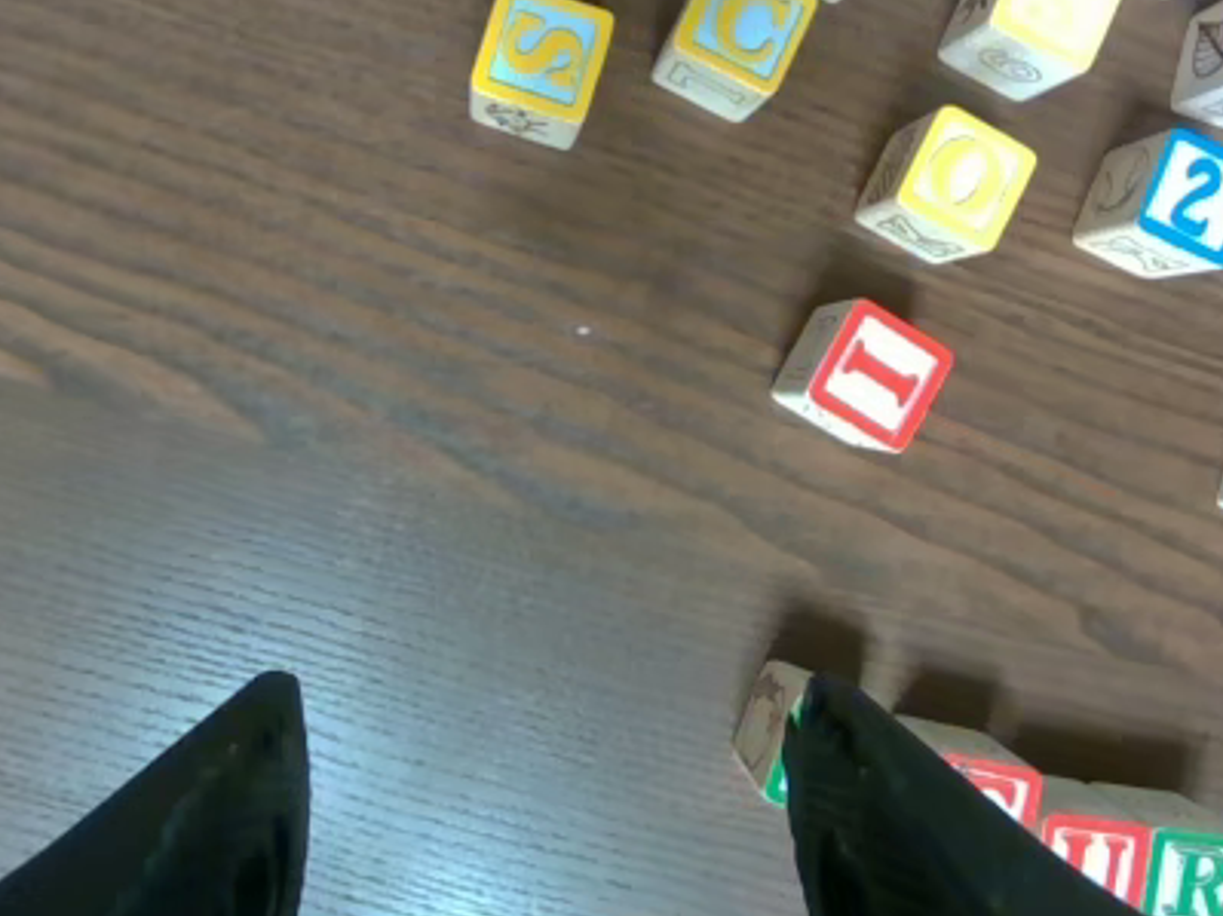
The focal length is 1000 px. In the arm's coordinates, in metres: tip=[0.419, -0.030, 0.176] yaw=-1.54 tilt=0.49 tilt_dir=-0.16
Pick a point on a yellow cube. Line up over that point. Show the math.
Yellow cube: pixel (544, 47)
Where the gripper would land: (469, 518)
Error right in the picture ≈ 0.017 m
Error up in the picture ≈ 0.121 m
Picture right, in the arm's axes = (cos(yaw), sin(yaw)) = (cos(-1.54), sin(-1.54)) = (0.031, -1.000)
Picture up, in the arm's axes = (-sin(yaw), cos(yaw)) = (1.000, 0.031)
Move = error right × picture right + error up × picture up = 0.017 × (0.031, -1.000) + 0.121 × (1.000, 0.031) = (0.122, -0.013) m
New position = tip + move = (0.419, -0.030) + (0.122, -0.013) = (0.541, -0.043) m
Distance to move = √(0.122² + (-0.013)²) = 0.123 m
Lined up already (within 0.02 m)? 0.123 ≥ 0.02, so no
